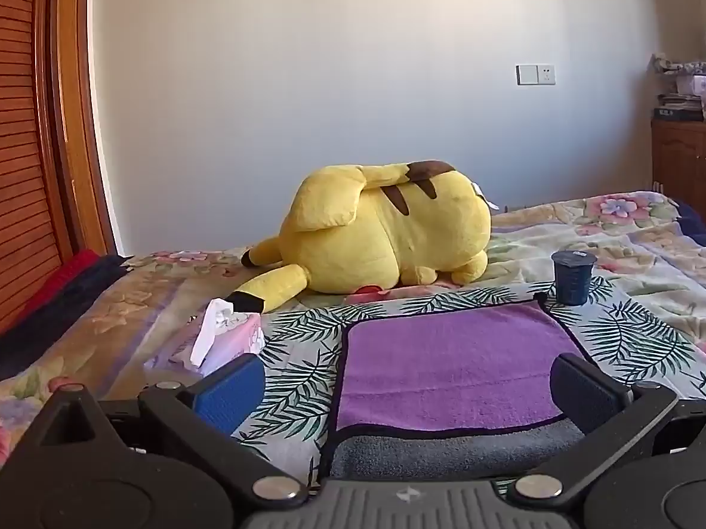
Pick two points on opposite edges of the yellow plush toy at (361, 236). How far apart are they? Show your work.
Real span: about 21.5 cm
Edges: (352, 165), (368, 285)
Span in pixels = sqrt((368 - 352)^2 + (285 - 165)^2) = 121 px
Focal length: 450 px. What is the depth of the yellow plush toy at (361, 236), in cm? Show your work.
Distance from the camera = focal length * real span / span in pixels = 450 * 21.5 / 121 = 80.0 cm
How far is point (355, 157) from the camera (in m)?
1.74
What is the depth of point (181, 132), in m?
1.62
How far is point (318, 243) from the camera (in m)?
0.73
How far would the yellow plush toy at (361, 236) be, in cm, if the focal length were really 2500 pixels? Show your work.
Distance from the camera = focal length * real span / span in pixels = 2500 * 21.5 / 121 = 444.2 cm
